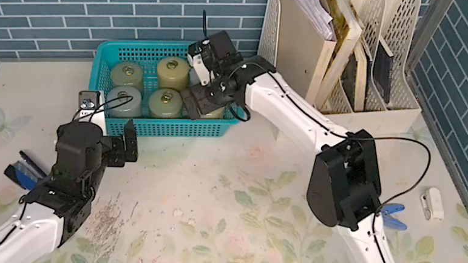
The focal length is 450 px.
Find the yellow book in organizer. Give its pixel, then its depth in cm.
(341, 29), 94.4 cm
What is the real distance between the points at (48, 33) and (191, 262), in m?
0.701
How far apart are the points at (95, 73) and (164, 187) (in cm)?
32.2
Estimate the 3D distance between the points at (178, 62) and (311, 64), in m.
0.345
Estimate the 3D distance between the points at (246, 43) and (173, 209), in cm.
53.1
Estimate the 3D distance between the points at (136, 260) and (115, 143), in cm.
27.2
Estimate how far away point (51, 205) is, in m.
0.623
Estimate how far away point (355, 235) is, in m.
0.643
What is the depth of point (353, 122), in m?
1.039
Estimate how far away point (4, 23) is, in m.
1.174
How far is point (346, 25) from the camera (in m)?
0.935
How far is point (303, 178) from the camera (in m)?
1.007
